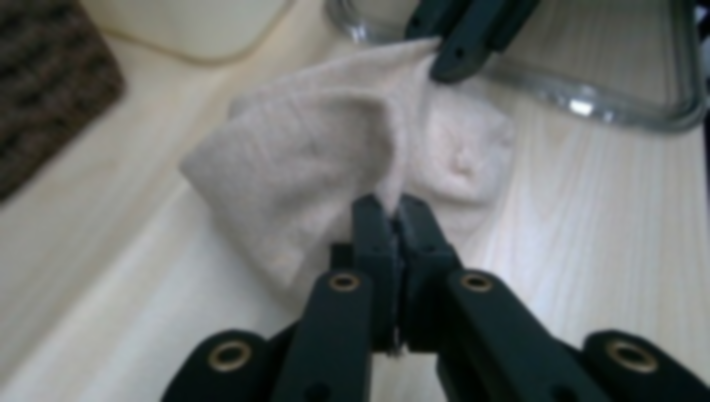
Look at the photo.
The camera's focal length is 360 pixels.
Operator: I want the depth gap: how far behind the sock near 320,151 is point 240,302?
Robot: Roughly 30mm.
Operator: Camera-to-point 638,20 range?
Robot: About 219mm.
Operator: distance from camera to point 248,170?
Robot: Approximately 94mm.
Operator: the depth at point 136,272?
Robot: Looks like 127mm.
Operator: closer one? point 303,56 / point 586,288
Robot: Point 586,288.
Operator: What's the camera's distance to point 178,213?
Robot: Approximately 138mm.
